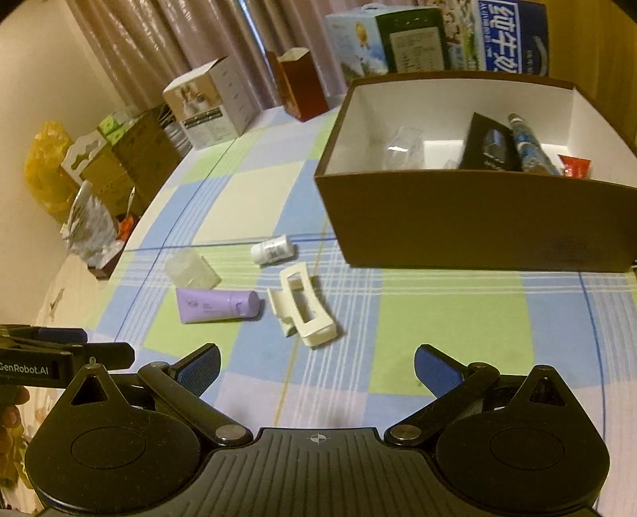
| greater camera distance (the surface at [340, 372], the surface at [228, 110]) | the surface at [228, 110] |
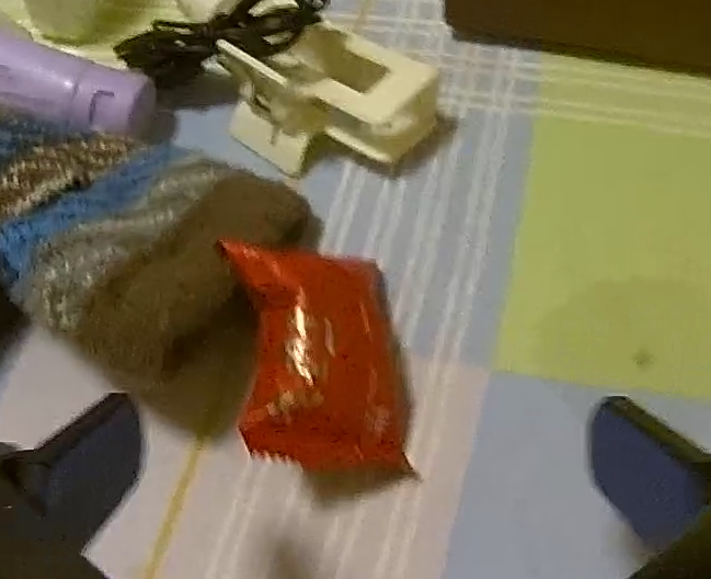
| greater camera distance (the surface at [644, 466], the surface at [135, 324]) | the surface at [135, 324] |
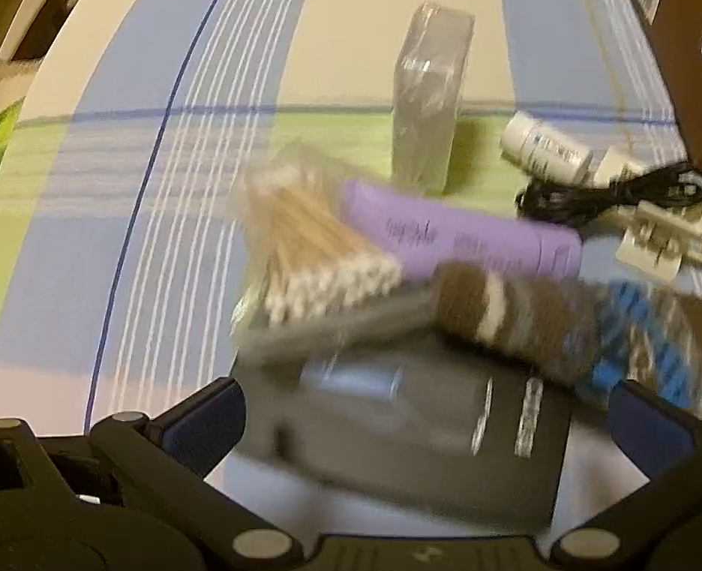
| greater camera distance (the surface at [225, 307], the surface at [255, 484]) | the surface at [225, 307] |
